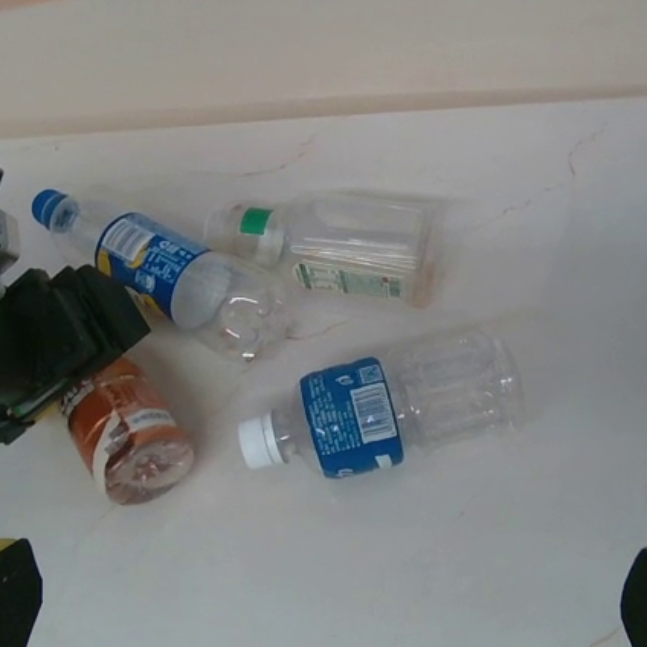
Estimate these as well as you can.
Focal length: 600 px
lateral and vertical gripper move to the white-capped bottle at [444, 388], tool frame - right 7.0 centimeters, then down 10.7 centimeters
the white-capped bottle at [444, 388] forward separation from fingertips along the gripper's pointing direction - 24.8 centimeters
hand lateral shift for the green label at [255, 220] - left 5.1 centimeters
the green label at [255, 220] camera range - 41.5 centimeters
